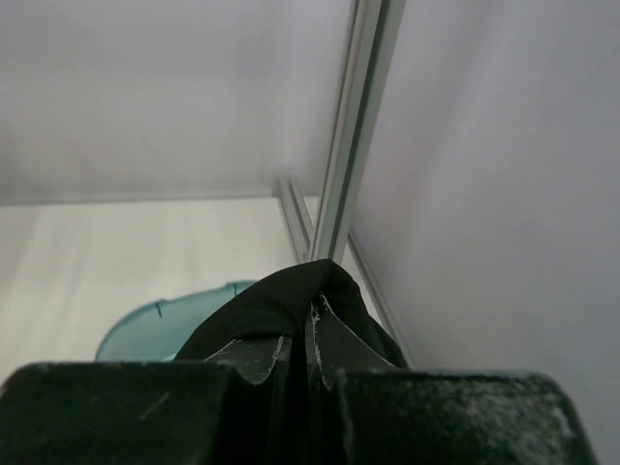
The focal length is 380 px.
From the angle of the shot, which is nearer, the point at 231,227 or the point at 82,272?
the point at 82,272

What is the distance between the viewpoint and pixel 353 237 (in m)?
0.769

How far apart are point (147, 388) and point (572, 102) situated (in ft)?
1.274

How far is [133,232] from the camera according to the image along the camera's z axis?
0.685 m

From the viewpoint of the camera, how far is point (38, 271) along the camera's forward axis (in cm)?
59.1

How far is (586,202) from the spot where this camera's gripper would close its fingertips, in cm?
28.7

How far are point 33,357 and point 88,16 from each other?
492mm

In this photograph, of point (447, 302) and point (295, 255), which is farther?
point (295, 255)

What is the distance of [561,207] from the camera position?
0.332m

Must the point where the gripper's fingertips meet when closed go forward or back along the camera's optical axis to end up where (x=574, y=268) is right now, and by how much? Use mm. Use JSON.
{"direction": "forward", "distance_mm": 176}

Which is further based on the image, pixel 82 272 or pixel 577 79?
pixel 82 272

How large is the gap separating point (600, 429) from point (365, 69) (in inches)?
15.00

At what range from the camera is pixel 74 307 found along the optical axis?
1.812 ft

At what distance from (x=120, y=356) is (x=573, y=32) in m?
0.547

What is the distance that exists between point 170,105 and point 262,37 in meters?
0.200

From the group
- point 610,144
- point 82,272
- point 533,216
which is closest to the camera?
point 610,144

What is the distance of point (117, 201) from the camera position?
74.9 cm

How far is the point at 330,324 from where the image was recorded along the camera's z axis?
9.9 cm

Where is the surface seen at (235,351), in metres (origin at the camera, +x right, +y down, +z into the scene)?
(-0.016, 0.024, 0.080)

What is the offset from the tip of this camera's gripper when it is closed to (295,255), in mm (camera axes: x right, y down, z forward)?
(-22, 15, 544)

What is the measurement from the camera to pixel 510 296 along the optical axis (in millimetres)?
398

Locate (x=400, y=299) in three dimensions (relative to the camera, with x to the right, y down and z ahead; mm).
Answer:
(150, 106, 627)

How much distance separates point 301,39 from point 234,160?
0.867 ft

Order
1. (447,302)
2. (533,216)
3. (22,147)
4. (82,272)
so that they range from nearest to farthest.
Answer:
(533,216)
(447,302)
(82,272)
(22,147)

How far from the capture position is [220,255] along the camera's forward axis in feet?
2.196

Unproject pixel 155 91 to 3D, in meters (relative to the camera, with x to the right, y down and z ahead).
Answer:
(-0.268, -0.250, 0.654)

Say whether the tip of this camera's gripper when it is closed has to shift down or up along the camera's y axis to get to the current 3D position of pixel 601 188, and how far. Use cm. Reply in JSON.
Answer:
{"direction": "up", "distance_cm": 5.8}
